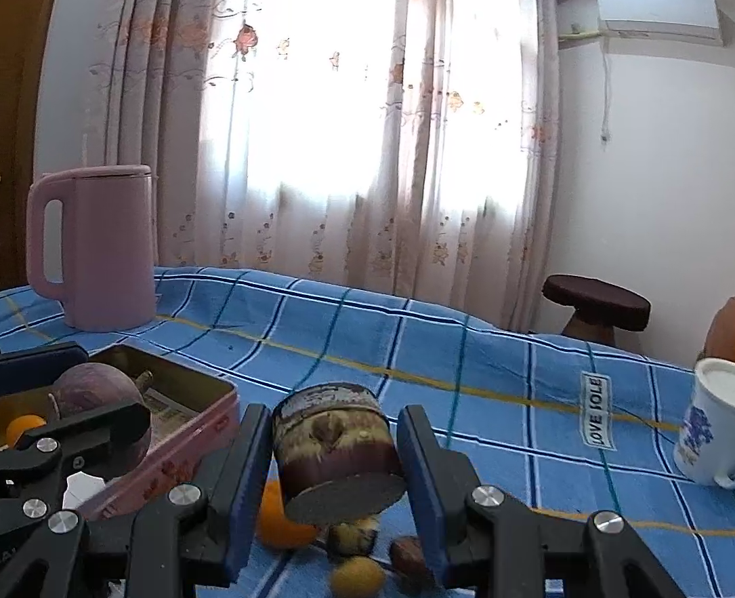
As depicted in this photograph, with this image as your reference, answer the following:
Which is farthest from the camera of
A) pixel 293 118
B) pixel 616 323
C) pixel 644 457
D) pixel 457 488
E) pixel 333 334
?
pixel 616 323

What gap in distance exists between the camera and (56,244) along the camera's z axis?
927 mm

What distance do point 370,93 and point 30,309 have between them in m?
1.275

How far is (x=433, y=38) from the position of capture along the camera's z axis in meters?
1.444

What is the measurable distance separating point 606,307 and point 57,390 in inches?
81.31

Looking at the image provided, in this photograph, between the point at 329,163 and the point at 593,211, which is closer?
the point at 329,163

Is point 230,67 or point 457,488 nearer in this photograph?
point 457,488

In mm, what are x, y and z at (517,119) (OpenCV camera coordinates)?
(816, -954, 1982)

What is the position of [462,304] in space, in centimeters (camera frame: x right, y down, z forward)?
(47.3, 2.4, 204.0)

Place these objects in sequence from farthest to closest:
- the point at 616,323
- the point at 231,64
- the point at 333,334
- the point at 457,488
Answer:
the point at 616,323
the point at 231,64
the point at 333,334
the point at 457,488

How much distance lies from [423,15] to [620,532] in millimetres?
1771

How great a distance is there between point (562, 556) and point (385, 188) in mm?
1489

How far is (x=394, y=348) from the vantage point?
461mm

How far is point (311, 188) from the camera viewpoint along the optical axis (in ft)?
4.434

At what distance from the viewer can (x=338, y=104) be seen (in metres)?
1.300

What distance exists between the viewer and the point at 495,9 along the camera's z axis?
1685 millimetres

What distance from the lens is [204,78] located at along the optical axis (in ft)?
3.261

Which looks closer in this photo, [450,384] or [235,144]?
[450,384]

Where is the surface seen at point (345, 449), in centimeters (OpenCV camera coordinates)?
(-0.5, 3.6, 9.5)

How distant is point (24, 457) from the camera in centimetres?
8.2

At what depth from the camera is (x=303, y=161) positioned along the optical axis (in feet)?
4.289

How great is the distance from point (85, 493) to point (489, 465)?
0.305m

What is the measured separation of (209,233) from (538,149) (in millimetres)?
1857
